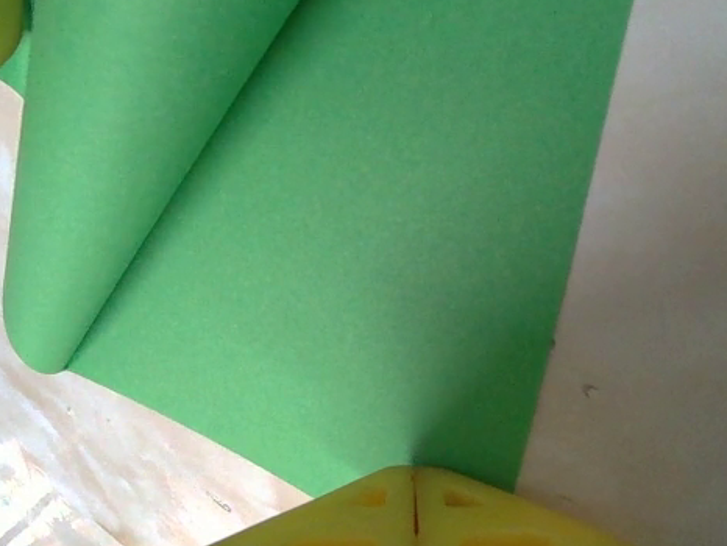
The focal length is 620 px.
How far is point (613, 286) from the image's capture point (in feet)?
0.209

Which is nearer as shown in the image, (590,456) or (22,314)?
(590,456)

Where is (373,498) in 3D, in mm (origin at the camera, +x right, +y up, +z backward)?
(1, -30, -81)

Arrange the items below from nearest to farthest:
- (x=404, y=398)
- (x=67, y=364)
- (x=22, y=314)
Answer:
1. (x=404, y=398)
2. (x=22, y=314)
3. (x=67, y=364)

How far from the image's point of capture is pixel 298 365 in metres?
0.098

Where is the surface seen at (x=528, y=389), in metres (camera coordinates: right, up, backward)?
(0.020, -0.014, -0.075)

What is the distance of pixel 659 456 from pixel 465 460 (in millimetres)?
26

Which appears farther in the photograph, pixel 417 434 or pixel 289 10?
pixel 417 434

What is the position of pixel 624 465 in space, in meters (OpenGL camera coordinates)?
(0.031, -0.023, -0.071)

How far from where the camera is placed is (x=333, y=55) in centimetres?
7.3

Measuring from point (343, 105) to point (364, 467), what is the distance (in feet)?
0.184

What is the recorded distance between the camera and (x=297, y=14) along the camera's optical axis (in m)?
0.073

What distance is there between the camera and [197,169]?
9.3cm

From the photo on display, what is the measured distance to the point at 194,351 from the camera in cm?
11.3

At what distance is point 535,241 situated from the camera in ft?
0.220

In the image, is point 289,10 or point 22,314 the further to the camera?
point 22,314

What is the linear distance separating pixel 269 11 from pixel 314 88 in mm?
13

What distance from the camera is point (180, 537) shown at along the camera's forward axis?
0.147m

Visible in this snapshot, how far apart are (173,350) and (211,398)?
1.1 centimetres

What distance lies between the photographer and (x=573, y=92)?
0.193 ft

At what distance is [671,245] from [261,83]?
0.175ft

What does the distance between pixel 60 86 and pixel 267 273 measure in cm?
3.6

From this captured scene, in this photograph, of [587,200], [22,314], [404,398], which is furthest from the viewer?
[22,314]
